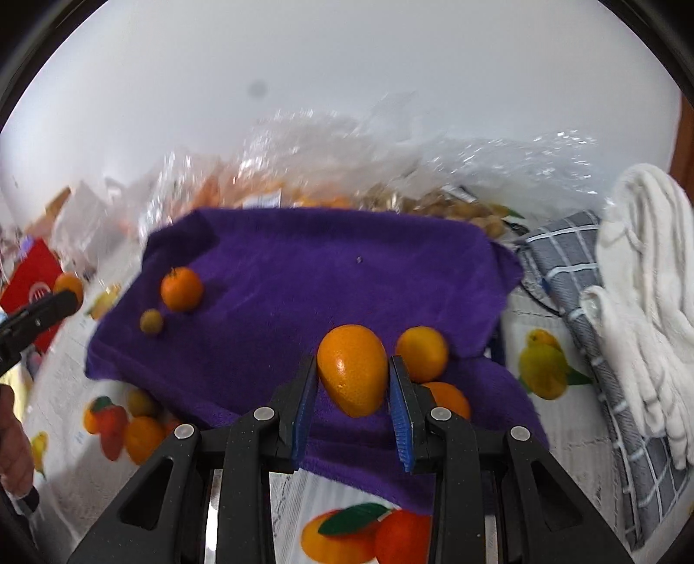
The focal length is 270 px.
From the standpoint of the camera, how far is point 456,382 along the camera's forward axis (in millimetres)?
157

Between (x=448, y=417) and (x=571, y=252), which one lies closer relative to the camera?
(x=448, y=417)

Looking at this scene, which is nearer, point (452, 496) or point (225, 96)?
point (452, 496)

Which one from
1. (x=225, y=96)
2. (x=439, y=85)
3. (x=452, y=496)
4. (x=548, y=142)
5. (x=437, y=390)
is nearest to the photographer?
(x=452, y=496)

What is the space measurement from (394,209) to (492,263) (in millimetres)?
116

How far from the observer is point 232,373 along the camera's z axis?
175 millimetres

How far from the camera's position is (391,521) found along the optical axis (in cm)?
10.9

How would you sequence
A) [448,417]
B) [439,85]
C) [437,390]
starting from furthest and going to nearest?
[439,85] > [437,390] > [448,417]

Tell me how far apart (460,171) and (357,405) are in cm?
19.9

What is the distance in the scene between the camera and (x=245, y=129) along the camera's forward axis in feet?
1.028

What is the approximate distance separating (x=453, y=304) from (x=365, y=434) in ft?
0.384

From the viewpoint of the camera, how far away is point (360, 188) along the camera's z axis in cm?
26.4

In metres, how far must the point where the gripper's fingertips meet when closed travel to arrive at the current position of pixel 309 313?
0.090

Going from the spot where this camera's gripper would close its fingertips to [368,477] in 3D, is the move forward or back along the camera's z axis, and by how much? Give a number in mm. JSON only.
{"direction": "back", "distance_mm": 18}

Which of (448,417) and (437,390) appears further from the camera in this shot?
(437,390)

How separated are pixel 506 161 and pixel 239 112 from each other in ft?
1.146

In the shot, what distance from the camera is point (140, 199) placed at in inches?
11.45

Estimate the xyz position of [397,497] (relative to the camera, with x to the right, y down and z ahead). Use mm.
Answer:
(24, 107, 110)

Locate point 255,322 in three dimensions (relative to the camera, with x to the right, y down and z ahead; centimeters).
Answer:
(-7.8, 2.2, 20.5)

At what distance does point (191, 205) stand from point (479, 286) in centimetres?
33.7

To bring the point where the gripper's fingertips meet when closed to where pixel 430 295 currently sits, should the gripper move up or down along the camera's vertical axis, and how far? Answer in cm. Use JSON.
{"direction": "up", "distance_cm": 3.7}

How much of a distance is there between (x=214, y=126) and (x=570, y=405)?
539 mm

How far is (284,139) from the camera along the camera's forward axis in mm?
268

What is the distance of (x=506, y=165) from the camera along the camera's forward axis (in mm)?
186

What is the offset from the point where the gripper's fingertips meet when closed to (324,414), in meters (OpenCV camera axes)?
(-0.018, 0.037, 0.024)

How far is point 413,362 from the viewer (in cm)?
15.0

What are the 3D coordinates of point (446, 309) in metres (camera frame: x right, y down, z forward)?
(0.073, 0.011, 0.199)
